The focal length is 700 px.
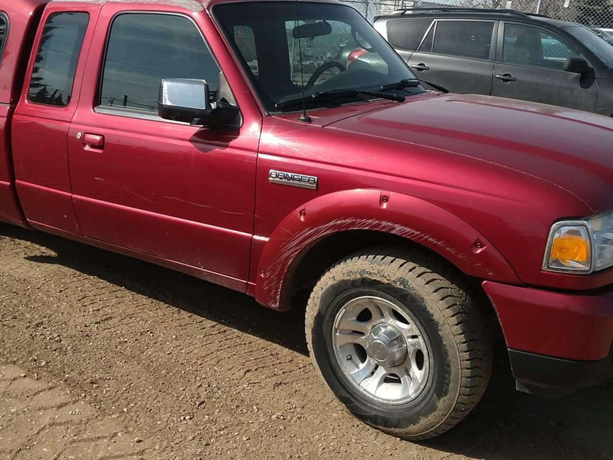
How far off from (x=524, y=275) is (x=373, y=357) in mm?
796

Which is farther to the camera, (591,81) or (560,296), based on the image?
(591,81)

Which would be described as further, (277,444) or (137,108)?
(137,108)

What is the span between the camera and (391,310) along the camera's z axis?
3.11m

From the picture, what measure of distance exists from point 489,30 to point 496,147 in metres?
6.00

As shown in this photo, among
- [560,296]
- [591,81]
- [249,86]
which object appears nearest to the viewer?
[560,296]

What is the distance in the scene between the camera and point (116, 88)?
3997mm

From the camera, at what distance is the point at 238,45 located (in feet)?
11.9

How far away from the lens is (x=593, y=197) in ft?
9.04

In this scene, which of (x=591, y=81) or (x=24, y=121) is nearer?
(x=24, y=121)

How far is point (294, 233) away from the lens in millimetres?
3294

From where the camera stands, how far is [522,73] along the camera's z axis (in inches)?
325

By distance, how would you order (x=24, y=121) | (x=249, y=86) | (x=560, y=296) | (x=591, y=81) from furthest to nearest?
(x=591, y=81), (x=24, y=121), (x=249, y=86), (x=560, y=296)

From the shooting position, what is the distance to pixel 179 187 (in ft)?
12.1

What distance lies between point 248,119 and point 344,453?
1.62 metres

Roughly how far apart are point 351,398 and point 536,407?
0.97m

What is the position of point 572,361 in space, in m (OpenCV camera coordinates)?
(1.00, 0.50, 2.73)

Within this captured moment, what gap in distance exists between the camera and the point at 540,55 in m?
8.29

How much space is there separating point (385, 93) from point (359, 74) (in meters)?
0.19

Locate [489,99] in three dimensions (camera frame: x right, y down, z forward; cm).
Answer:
(105, -76, 412)

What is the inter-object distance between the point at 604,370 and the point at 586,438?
2.12ft

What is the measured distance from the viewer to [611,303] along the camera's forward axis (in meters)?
2.74

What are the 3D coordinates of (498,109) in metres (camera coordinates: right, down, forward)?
(1.01, -0.64, 3.77)
